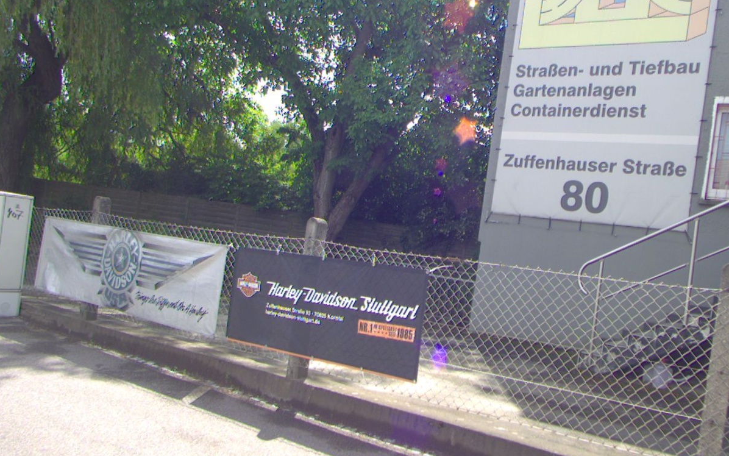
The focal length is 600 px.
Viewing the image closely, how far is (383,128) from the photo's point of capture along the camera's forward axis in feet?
50.5

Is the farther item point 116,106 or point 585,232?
point 116,106

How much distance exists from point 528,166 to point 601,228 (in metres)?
1.53

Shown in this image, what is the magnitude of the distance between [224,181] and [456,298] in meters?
8.00

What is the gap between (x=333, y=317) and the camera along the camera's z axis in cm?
476

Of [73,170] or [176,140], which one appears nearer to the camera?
[73,170]

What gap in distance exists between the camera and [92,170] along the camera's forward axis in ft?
69.9

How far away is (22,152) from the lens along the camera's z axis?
20.7 m

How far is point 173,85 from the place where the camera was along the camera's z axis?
23377 millimetres

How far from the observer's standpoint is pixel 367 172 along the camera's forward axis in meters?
16.6

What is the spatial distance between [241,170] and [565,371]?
13.7 m

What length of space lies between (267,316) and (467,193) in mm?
13809

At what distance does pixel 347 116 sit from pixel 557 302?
326 inches

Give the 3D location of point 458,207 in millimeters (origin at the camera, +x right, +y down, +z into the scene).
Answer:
(2825, -586, 17908)

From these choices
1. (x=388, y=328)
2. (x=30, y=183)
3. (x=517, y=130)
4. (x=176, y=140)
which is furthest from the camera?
(x=176, y=140)

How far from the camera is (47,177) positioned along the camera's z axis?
22.8m

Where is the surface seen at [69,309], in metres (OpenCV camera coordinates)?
(-3.79, 1.03, 8.22)

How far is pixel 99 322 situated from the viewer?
6725 mm

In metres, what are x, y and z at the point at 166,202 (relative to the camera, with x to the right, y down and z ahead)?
(-6.22, -0.75, 19.97)

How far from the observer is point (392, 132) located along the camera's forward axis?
54.5 ft

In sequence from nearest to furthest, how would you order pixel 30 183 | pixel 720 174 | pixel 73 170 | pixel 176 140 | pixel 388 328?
pixel 388 328 → pixel 720 174 → pixel 30 183 → pixel 73 170 → pixel 176 140

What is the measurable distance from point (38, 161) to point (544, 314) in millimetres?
19578

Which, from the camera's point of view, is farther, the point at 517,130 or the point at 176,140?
the point at 176,140
